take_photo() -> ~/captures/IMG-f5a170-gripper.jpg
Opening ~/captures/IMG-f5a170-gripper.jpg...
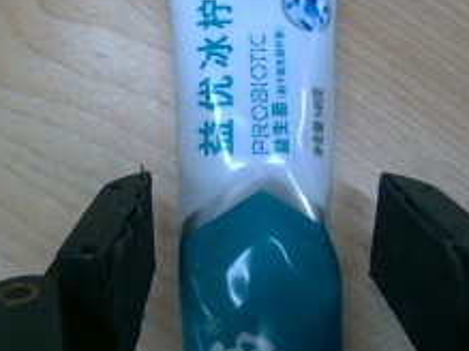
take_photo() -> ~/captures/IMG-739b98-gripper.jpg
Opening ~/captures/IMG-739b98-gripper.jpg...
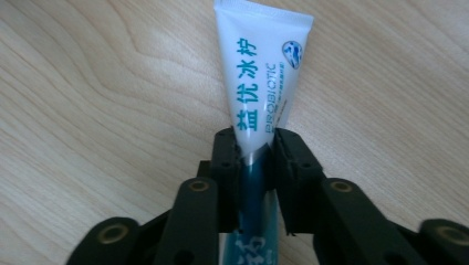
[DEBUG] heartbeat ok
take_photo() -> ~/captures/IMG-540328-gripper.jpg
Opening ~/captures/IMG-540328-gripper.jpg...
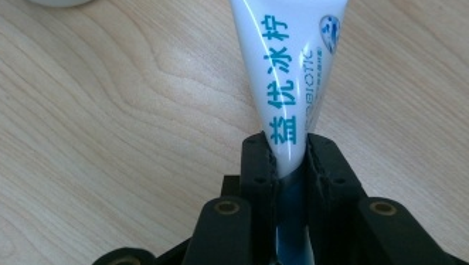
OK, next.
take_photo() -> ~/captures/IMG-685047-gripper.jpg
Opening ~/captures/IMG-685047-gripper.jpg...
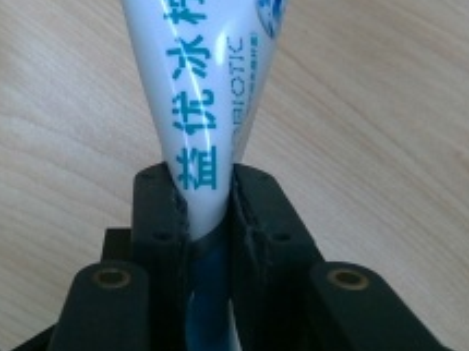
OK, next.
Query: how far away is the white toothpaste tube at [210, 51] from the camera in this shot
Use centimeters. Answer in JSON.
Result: {"answer_cm": 8.6}
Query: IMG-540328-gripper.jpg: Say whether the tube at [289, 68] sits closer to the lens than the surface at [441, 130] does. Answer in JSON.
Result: {"answer": true}
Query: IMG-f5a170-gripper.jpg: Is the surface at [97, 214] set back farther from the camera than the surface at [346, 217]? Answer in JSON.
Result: {"answer": false}
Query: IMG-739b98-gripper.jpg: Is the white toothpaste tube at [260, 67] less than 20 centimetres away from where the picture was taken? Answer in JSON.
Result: {"answer": true}
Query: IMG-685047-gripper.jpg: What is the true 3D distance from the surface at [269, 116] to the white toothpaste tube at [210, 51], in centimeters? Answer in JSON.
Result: {"answer_cm": 13.7}
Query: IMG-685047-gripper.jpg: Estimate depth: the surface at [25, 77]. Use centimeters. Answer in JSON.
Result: {"answer_cm": 20.3}
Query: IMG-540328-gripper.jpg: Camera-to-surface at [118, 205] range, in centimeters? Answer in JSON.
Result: {"answer_cm": 15.9}
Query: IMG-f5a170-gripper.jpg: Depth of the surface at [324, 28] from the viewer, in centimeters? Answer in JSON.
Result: {"answer_cm": 11.1}
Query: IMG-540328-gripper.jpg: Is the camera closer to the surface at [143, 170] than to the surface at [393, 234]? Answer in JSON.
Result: {"answer": false}
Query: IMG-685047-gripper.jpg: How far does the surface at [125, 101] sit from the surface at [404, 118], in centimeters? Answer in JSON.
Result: {"answer_cm": 12.9}
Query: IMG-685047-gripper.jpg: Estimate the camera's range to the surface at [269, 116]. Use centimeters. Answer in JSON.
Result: {"answer_cm": 22.1}
